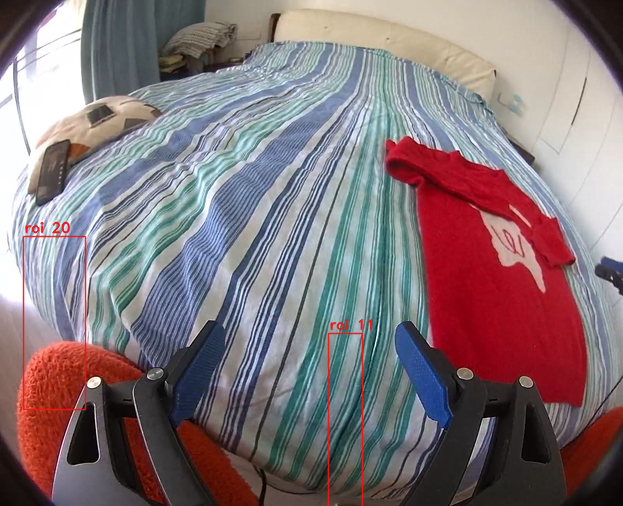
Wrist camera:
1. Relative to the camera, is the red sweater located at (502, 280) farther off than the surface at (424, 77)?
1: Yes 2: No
2
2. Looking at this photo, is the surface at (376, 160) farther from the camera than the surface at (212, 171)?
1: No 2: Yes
2
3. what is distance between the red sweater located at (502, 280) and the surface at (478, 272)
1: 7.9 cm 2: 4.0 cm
2
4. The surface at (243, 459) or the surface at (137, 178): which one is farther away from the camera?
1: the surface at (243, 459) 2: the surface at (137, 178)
2
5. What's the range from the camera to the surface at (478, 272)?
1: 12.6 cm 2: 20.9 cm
2
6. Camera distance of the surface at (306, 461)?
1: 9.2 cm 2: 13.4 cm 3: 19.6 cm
2
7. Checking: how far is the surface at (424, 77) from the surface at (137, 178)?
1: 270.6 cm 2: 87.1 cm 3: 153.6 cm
3
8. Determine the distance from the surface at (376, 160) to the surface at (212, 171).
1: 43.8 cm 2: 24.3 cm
2
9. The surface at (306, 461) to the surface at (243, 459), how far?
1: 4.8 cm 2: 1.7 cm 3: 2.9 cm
1
